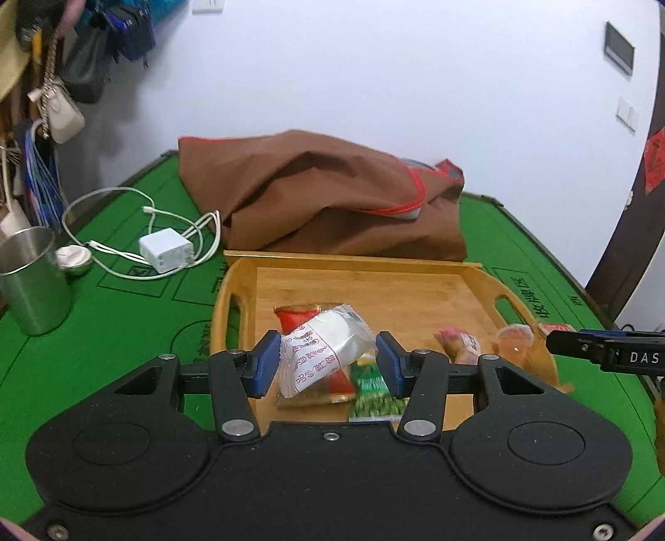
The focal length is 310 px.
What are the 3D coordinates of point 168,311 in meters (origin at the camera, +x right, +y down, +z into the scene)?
(-0.176, 0.053, 0.301)

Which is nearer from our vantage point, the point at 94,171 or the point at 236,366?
the point at 236,366

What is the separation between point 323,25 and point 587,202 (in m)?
1.11

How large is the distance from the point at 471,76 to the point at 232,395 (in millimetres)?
913

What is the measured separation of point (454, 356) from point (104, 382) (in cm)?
34.0

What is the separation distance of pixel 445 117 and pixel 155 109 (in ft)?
2.66

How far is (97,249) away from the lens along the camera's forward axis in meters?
0.36

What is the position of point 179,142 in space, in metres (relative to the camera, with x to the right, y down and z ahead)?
(-0.352, -0.281, 0.624)

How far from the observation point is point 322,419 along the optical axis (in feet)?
0.74

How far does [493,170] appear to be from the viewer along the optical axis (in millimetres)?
832

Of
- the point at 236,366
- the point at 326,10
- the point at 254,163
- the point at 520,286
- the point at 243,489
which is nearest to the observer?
the point at 243,489

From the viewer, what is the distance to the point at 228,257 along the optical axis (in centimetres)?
36.2

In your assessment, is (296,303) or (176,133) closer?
(296,303)

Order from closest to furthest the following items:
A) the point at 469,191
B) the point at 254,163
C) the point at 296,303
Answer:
the point at 296,303
the point at 254,163
the point at 469,191

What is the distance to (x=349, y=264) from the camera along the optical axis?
0.40m

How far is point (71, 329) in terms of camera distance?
241 mm

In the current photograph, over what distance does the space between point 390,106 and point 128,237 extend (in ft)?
2.24

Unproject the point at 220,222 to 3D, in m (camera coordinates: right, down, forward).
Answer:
(-0.142, -0.051, 0.381)

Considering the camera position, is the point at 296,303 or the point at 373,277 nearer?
the point at 296,303

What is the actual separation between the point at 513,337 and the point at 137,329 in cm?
40.0

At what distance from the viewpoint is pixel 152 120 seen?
2.326 feet

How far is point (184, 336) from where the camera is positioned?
0.918 feet

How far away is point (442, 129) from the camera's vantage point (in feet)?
2.51
